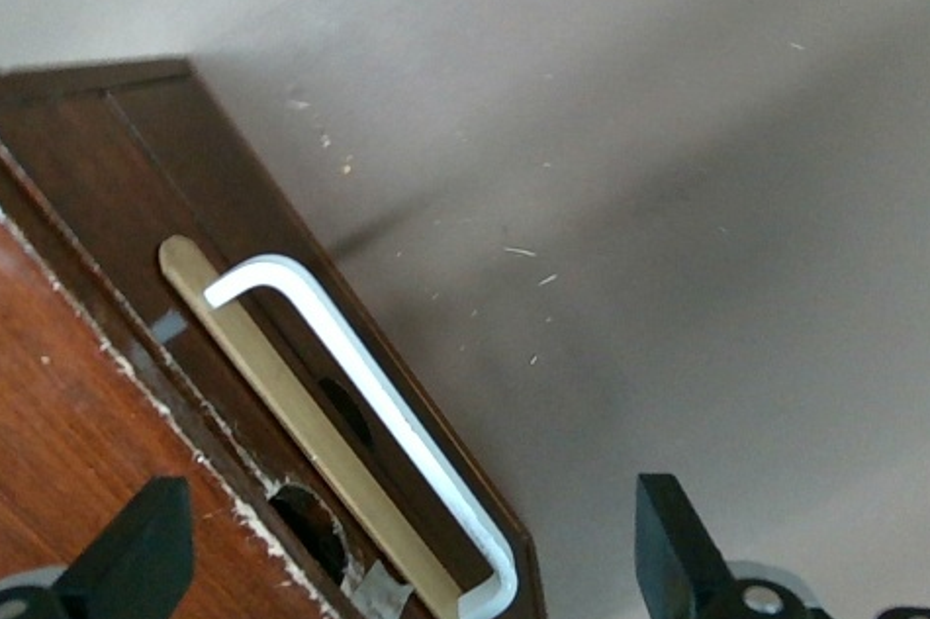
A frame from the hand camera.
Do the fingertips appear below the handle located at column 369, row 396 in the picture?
yes

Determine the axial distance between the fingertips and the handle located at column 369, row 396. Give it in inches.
4

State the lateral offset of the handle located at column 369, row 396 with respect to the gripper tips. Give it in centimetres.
2 left

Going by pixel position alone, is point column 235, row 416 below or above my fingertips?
above

